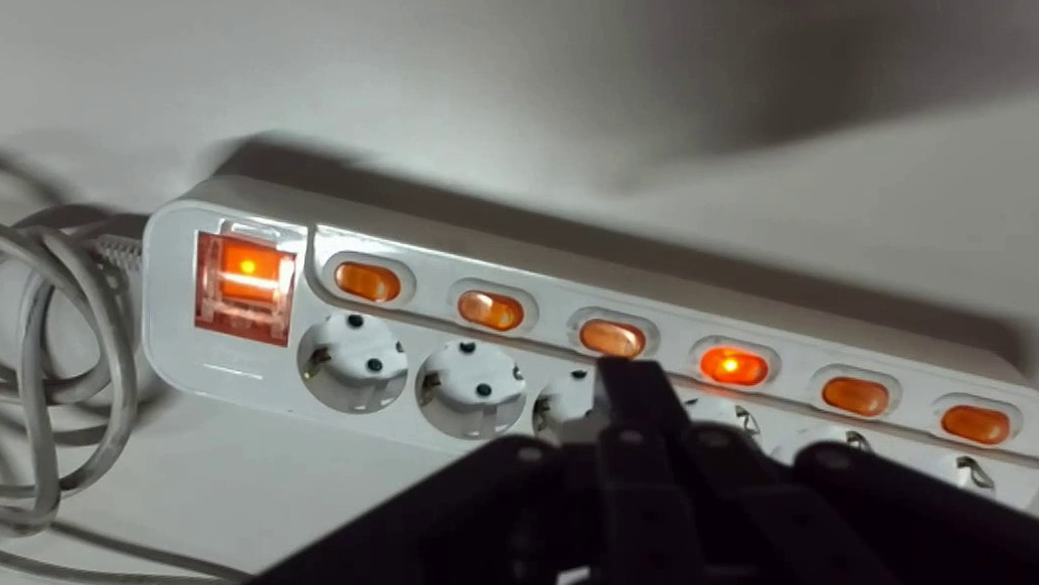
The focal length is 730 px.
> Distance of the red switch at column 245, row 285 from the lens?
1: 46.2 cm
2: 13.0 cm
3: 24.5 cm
3
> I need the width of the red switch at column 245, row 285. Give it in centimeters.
3.2 cm
